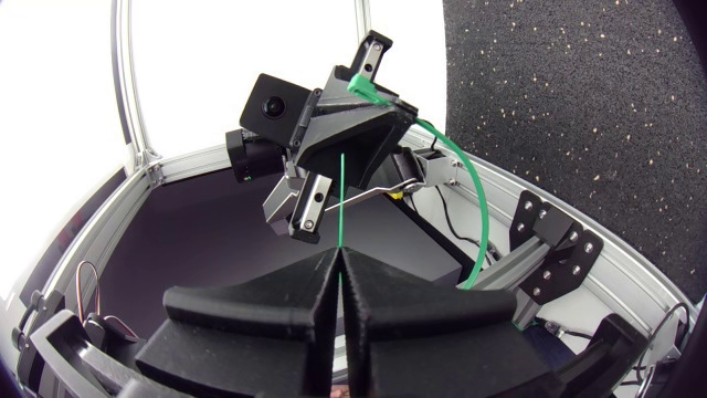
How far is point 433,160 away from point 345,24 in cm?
54.1

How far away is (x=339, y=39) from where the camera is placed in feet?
2.282

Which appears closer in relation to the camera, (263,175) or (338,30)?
(263,175)

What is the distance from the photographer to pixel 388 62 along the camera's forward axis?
0.644 m

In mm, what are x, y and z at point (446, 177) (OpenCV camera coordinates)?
(206, -18, 471)

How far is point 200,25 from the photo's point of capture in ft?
1.752

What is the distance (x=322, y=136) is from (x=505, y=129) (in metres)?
0.352

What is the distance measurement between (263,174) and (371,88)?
18.4 centimetres

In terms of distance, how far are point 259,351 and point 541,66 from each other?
0.404 metres

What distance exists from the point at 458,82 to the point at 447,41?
8.7 centimetres

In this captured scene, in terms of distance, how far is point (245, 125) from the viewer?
174 millimetres

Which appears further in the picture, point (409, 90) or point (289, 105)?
point (409, 90)

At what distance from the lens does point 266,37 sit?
622 mm

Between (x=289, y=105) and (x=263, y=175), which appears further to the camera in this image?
(x=263, y=175)

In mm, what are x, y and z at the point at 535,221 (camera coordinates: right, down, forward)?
(276, 51, 282)

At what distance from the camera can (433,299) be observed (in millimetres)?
43

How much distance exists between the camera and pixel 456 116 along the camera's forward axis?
445mm

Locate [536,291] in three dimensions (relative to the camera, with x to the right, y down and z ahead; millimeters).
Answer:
(304, 165, 283)

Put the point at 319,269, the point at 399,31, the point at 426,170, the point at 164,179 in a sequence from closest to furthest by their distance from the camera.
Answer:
the point at 319,269 → the point at 426,170 → the point at 399,31 → the point at 164,179

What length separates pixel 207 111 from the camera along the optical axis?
0.650 m

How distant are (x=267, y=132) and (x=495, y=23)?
0.383 m

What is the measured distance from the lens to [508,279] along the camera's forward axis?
0.689 ft

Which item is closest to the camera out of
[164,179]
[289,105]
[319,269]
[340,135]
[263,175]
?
[319,269]
